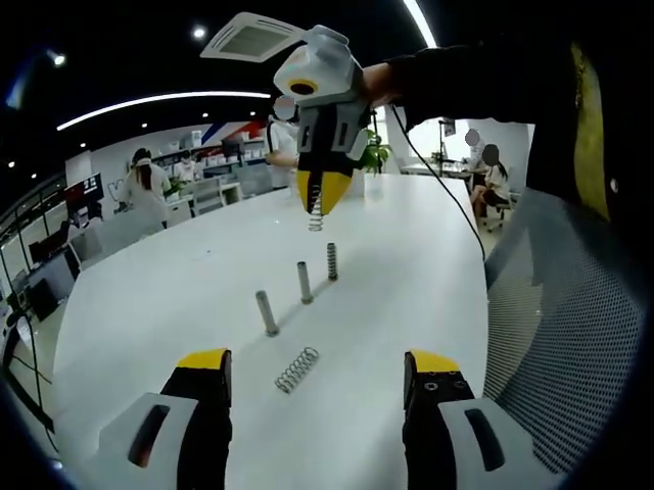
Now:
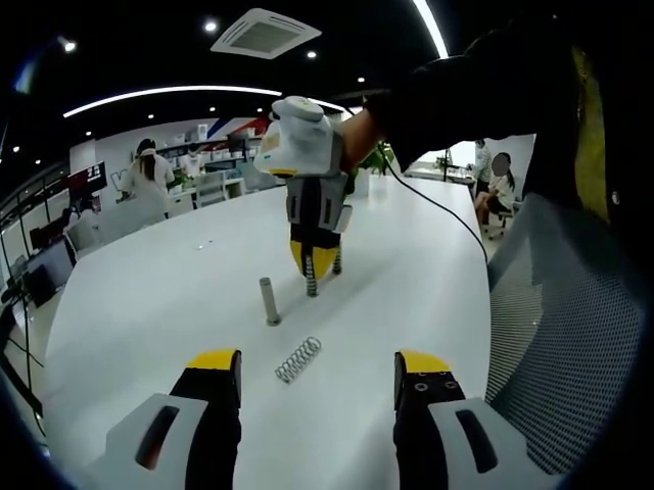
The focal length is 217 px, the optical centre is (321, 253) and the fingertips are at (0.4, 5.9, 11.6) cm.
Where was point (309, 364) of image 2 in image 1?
[308, 373]
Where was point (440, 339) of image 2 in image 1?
[438, 341]
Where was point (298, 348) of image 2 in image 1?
[296, 359]
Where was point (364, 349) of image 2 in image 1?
[362, 356]
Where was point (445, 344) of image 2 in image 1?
[442, 348]
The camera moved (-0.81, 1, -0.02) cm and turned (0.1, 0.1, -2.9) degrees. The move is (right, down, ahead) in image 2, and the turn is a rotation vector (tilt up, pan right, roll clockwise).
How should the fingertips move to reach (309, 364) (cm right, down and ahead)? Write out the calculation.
Same point in image 1: (308, 373)
Lens distortion: too large to triangulate
Depth ≈ 18.3 cm
Right of the camera ≈ -1.1 cm
Down from the camera ≈ 10.4 cm
From the fingertips = (right, down, depth) − fingertips = (-1.1, 10.4, 18.3) − (0.4, 5.9, 11.6) = (-1.5, 4.5, 6.7) cm
Would the fingertips close on that exact spot? no
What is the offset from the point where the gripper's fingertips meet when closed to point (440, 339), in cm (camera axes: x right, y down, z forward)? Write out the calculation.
Same point in image 1: (438, 341)
Lens distortion: too large to triangulate
Depth ≈ 19.2 cm
Right of the camera ≈ 12.7 cm
Down from the camera ≈ 9.2 cm
From the fingertips = (right, down, depth) − fingertips = (12.7, 9.2, 19.2) − (0.4, 5.9, 11.6) = (12.3, 3.3, 7.6) cm
Would the fingertips close on that exact spot? no
